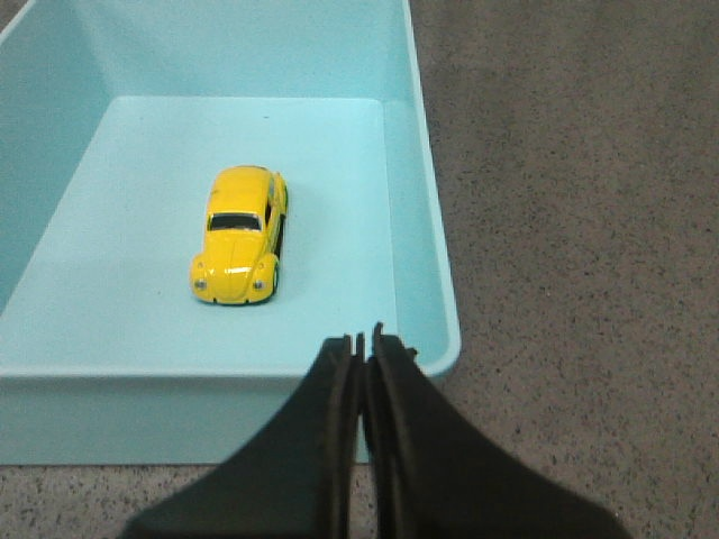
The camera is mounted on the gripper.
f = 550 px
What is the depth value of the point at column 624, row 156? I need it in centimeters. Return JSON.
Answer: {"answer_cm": 41.6}
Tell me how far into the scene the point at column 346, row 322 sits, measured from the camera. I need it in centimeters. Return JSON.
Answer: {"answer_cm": 31.0}
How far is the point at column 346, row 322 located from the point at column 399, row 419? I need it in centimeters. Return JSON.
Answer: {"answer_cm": 23.2}
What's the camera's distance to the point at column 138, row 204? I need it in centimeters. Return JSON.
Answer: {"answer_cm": 37.3}
